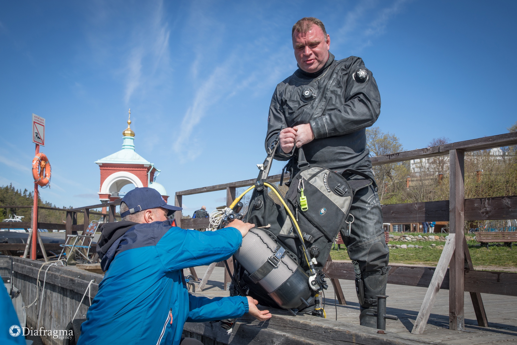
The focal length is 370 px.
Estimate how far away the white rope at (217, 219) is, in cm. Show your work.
Edges: (218, 209), (214, 231)
Actual size ~ 13.6 cm
Apparent size = sqrt((218 - 214)**2 + (231 - 209)**2) = 22 px
Depth = focal length * actual size / apparent size = 370 * 13.6 / 22 = 228.7 cm
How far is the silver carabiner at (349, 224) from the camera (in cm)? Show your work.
Edges: (352, 214), (346, 235)
Actual size ~ 13.1 cm
Apparent size = sqrt((352 - 346)**2 + (235 - 214)**2) = 22 px
Depth = focal length * actual size / apparent size = 370 * 13.1 / 22 = 220.3 cm
